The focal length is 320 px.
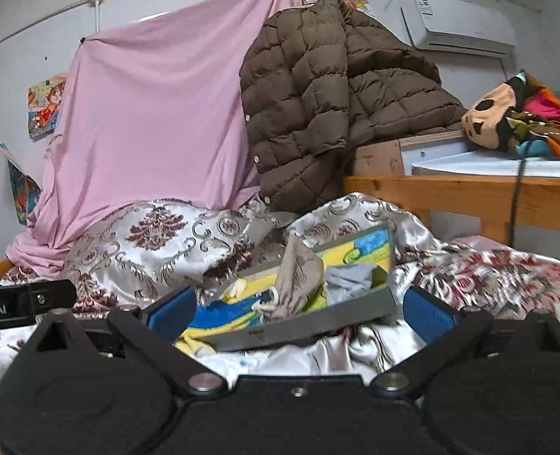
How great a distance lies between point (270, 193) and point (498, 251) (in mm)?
725

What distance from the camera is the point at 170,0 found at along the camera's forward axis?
1.102 meters

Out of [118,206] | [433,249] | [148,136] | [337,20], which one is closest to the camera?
[433,249]

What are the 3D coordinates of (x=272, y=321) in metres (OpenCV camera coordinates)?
(-0.011, 0.125, 0.408)

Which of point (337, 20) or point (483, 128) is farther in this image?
point (337, 20)

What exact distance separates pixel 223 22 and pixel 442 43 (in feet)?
3.612

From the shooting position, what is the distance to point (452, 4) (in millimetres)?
1205

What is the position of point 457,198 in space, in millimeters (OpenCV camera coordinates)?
(263, -42, 421)

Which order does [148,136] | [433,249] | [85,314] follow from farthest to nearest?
1. [148,136]
2. [85,314]
3. [433,249]

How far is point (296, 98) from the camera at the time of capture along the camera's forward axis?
0.842 metres

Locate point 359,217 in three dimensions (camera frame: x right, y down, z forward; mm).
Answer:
(158, -20, 616)

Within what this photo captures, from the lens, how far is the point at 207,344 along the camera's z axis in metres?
0.440

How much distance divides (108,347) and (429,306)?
0.352ft

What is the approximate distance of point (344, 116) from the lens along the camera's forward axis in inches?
28.38

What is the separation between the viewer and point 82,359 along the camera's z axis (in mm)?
57

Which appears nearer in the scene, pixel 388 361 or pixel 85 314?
pixel 388 361

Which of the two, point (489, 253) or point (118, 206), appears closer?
point (489, 253)

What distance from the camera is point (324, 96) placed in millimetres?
731

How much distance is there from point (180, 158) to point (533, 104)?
1.124 m

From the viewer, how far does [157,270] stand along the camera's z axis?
0.676 m

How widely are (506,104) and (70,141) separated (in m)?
1.370

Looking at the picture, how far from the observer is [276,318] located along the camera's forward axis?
409mm

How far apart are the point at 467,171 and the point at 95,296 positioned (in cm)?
77.7
